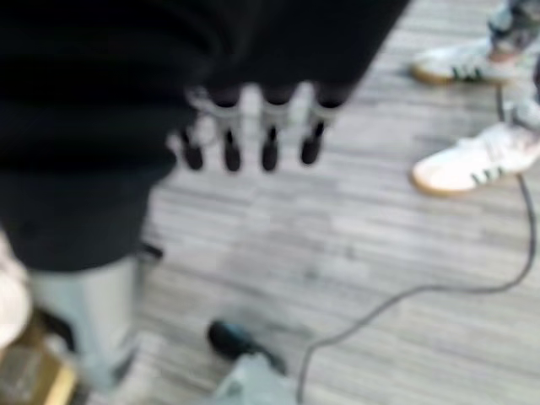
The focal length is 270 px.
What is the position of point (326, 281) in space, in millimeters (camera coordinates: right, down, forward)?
(163, 155, 623)

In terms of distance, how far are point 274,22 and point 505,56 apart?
0.939m

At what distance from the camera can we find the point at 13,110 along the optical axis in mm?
89

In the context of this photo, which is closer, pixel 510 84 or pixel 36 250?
pixel 36 250

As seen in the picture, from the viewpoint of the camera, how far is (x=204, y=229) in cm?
72.2

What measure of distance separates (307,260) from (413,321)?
250mm

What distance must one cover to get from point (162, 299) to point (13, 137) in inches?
24.92

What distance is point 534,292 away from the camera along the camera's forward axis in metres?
0.552

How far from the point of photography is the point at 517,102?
52.1 centimetres

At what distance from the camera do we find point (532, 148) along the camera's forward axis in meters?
0.559

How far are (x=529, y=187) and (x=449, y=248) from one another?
0.877 feet

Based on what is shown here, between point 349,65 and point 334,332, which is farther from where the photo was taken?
point 334,332

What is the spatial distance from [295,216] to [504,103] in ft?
2.246

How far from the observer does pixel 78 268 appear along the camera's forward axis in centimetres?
10.2

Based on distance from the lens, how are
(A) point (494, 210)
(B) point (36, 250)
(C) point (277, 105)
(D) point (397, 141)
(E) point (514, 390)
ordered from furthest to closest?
(D) point (397, 141) → (A) point (494, 210) → (E) point (514, 390) → (C) point (277, 105) → (B) point (36, 250)

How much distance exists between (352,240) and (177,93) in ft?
2.096

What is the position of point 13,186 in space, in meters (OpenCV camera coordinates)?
(-0.095, -0.011, 0.104)

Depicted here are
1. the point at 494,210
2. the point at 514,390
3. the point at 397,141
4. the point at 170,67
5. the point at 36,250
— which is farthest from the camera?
the point at 397,141

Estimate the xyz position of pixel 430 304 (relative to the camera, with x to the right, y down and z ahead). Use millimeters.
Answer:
(371, 191, 572)

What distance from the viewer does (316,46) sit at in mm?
91

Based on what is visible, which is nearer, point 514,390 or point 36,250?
point 36,250

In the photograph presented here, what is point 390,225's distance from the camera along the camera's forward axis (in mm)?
653

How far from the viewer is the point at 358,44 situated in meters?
0.092
